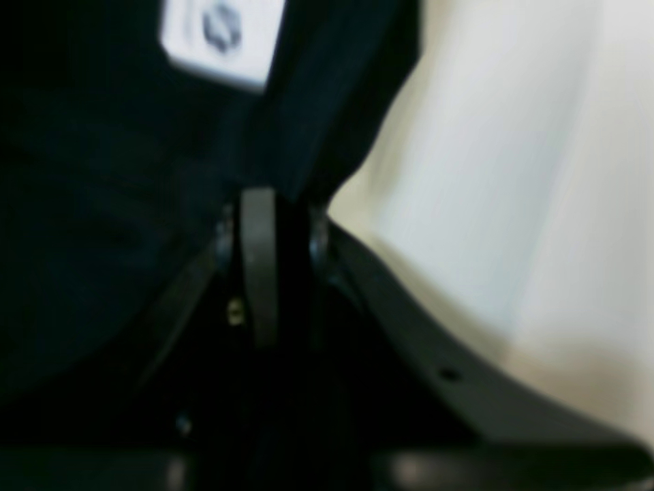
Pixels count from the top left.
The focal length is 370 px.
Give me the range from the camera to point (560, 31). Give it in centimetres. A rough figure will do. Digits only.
17
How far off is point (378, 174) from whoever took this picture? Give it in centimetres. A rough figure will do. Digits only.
15
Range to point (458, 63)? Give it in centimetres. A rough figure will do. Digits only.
16
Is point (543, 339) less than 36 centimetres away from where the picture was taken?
yes
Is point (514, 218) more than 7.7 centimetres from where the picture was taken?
yes
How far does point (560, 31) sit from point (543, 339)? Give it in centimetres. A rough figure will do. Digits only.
14
